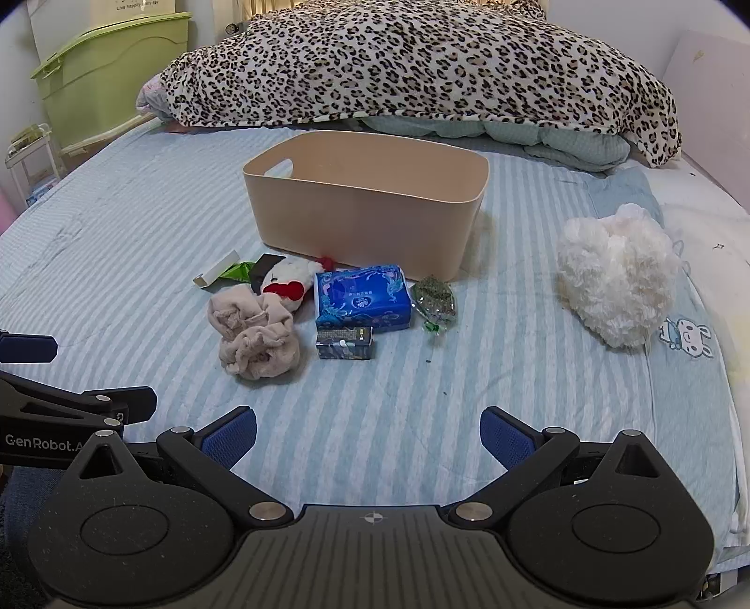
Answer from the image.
Q: If the blue tissue pack slid steadily rightward across the picture while the fluffy white plush stayed put, would their side-to-side gap shrink at first?
A) yes
B) no
A: A) yes
Q: If you tore the picture into two strips with a vertical tear separating the fluffy white plush from the red bow, which strip would the fluffy white plush be on, the left or right strip?
A) left
B) right
A: B) right
Q: If the camera were level and pointing due north, would the crumpled beige cloth seen at (256, 335) be toward the west or east?
A) east
B) west
A: B) west
